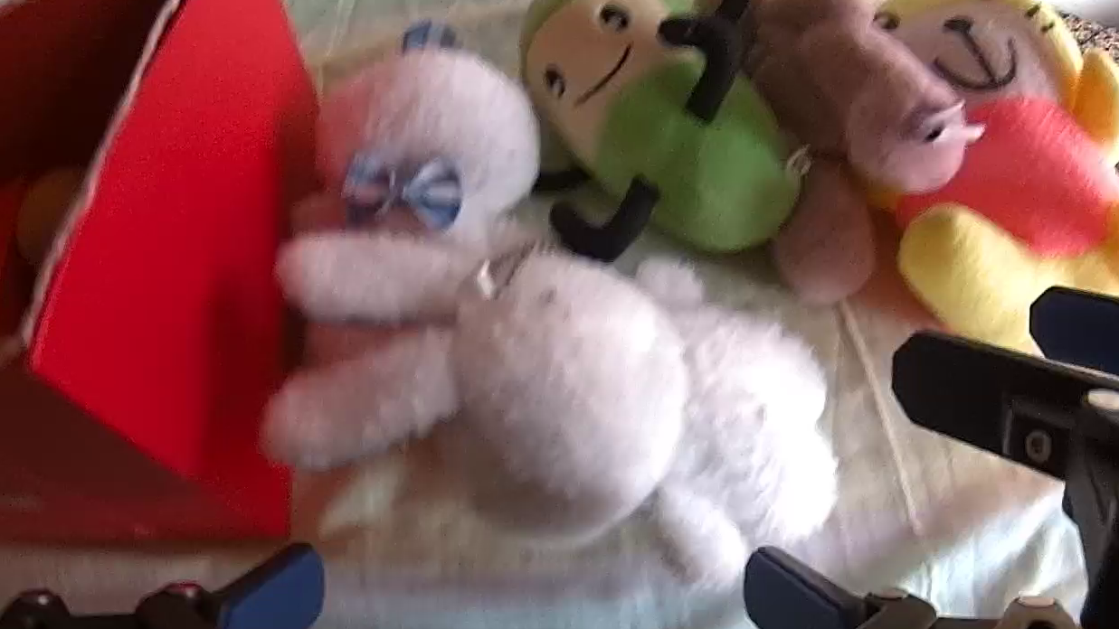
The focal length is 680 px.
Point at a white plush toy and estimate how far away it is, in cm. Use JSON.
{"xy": [592, 397], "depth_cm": 15.6}
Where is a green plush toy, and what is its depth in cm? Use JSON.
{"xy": [642, 87], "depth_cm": 21.4}
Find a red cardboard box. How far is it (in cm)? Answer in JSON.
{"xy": [155, 62], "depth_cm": 14.1}
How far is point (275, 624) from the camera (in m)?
0.107
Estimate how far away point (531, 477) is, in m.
0.159
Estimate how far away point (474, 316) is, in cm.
16.2
